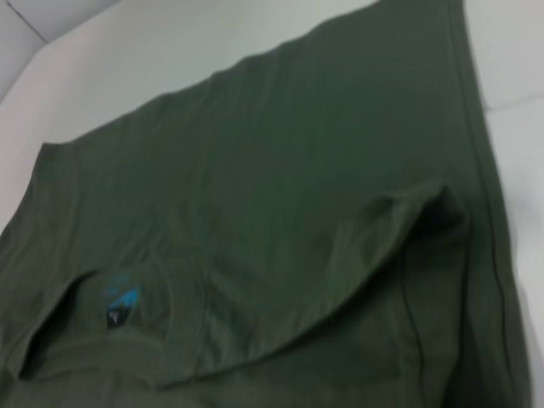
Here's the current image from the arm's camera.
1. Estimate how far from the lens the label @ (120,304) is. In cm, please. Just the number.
38.6
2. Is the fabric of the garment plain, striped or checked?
Plain, with no pattern
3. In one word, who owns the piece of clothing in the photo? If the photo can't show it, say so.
Unknown
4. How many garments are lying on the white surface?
There is one garment.
